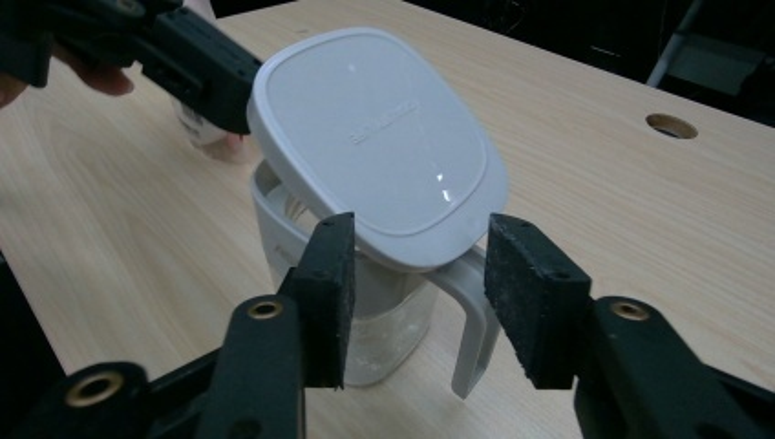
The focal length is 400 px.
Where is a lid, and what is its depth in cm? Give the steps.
Pixel: (381, 150)
Edges: (284, 52), (474, 242)
Span in pixels = √((474 − 284)² + (242 − 52)²) = 269 px
Actual span ≈ 9.4 cm
Depth = focal length × actual span ÷ span in pixels = 400 × 9.4 ÷ 269 = 14.0 cm
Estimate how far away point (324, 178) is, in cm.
12.8
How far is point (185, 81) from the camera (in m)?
0.128
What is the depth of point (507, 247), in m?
0.085
